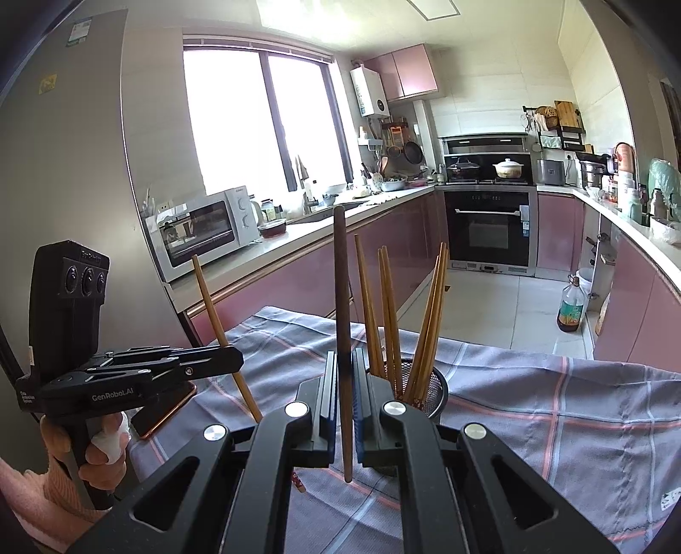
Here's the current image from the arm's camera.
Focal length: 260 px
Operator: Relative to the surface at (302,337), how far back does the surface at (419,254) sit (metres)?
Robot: approx. 1.43 m
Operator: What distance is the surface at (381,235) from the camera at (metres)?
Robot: approx. 1.43 m
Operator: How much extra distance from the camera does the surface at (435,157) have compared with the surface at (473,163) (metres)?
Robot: approx. 0.37 m
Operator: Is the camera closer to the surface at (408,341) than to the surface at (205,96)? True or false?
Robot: true
